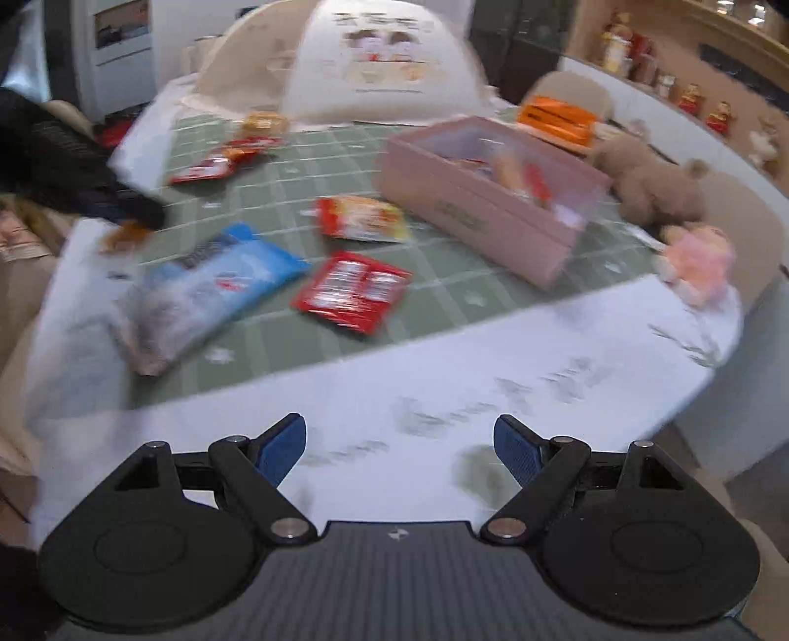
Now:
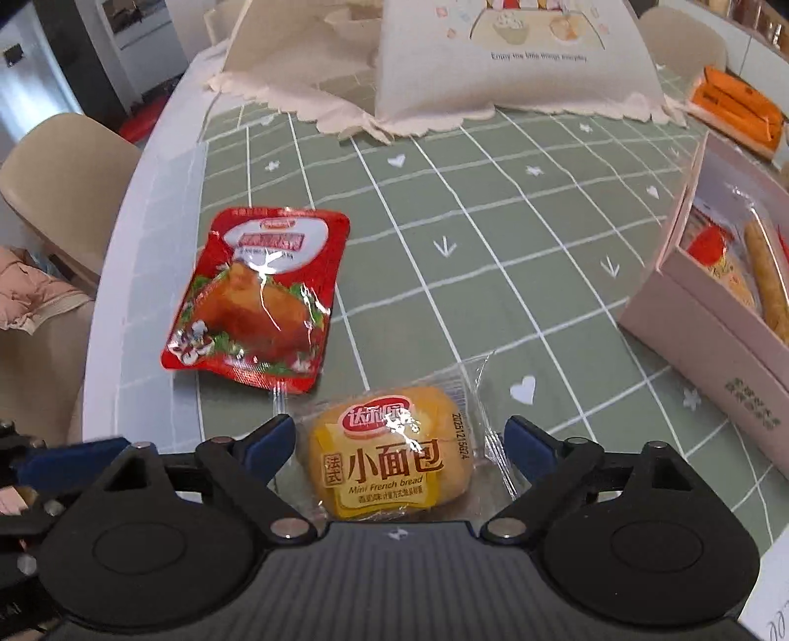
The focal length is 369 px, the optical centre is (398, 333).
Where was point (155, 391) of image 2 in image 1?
hidden
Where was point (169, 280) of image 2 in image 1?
[146, 185]
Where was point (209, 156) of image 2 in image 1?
[174, 139]
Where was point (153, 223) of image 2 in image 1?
[137, 165]
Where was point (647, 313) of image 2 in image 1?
[388, 183]
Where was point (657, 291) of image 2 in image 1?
[388, 167]
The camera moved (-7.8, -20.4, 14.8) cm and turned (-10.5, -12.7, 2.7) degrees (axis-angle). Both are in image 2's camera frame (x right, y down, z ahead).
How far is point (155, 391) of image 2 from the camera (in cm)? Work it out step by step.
Match in image 1: hidden, so can't triangulate
Depth ≈ 19.3 cm
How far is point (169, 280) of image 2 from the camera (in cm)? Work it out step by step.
Match in image 1: (146, 185)
Lens distortion: too large to triangulate
Depth ≈ 23.5 cm
